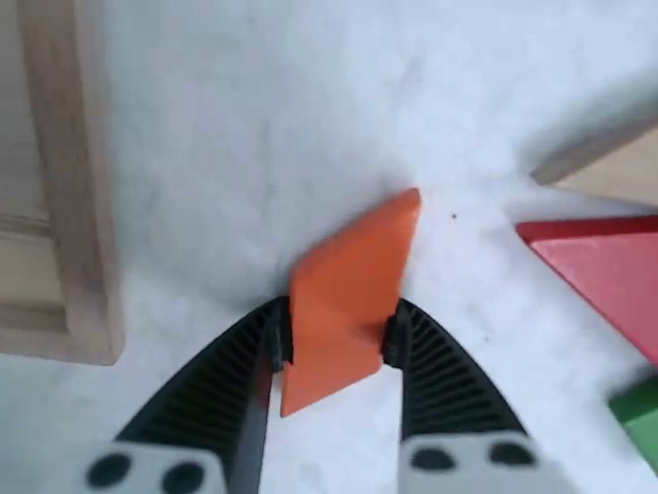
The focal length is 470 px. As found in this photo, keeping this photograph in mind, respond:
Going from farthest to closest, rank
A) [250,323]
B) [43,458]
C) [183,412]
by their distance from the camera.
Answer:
[43,458]
[250,323]
[183,412]

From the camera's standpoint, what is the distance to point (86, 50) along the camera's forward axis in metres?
0.099

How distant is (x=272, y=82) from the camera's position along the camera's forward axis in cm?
10.4

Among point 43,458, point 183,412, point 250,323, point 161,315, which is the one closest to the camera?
point 183,412

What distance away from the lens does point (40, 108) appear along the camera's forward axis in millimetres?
103

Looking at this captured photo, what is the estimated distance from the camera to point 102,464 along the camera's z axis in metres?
0.074

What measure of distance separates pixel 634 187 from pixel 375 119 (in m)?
0.061

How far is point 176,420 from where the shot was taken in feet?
0.289

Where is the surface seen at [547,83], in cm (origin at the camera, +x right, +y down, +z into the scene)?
(4.9, -3.4, 10.2)

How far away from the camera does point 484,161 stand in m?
0.112

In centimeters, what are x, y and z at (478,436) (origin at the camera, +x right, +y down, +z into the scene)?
(2.7, 3.4, 8.0)

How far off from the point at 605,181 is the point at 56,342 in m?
0.153

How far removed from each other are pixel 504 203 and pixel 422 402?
0.055m

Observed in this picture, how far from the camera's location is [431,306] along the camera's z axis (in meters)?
0.135

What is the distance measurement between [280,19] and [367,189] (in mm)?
44

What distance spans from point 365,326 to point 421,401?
3.9cm

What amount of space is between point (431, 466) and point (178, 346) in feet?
0.314

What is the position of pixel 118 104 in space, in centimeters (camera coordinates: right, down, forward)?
(-4.8, -3.2, 10.9)

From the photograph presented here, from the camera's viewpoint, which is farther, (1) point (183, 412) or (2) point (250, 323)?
(2) point (250, 323)

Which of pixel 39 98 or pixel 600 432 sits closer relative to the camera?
pixel 39 98

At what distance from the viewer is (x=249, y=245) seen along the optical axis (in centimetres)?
12.7

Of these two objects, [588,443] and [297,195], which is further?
[588,443]

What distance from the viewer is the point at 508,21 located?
3.82 inches
